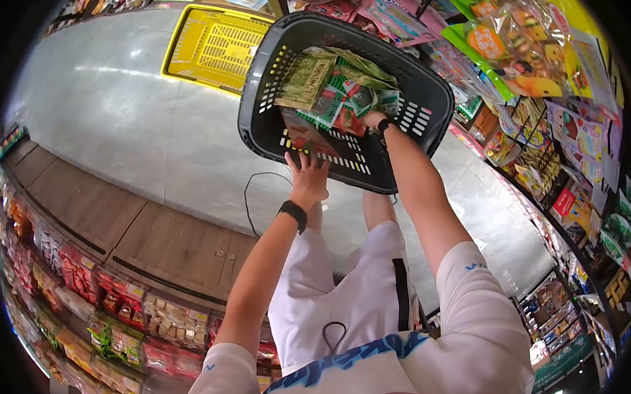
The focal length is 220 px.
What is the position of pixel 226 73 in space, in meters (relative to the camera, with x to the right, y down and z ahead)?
(-0.364, -0.511, 0.729)

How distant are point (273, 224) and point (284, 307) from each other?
206 mm

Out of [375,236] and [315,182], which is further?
[375,236]

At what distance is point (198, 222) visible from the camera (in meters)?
1.155

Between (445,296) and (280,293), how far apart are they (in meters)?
0.367

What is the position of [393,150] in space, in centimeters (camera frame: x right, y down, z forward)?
(16.3, -10.0, 42.6)

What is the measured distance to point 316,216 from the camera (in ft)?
2.404

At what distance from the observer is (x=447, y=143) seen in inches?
40.34

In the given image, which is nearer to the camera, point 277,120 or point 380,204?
point 277,120

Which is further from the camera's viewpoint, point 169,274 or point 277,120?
point 169,274

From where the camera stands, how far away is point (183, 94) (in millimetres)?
783

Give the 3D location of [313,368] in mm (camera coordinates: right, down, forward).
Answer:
(-5, 231, 225)

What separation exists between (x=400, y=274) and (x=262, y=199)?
0.741 metres

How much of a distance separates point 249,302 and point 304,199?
0.718 feet

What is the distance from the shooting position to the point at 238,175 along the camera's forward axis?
3.348 ft

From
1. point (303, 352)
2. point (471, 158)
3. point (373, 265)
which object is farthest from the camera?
point (471, 158)

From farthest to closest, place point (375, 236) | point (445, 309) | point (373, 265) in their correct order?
point (375, 236) > point (373, 265) > point (445, 309)

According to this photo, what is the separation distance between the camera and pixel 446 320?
0.622 feet

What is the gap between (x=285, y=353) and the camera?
397 millimetres

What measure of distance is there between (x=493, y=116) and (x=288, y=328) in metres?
1.160

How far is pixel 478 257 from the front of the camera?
0.214 m

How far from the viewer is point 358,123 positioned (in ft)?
2.624

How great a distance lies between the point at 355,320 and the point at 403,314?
12.1 cm
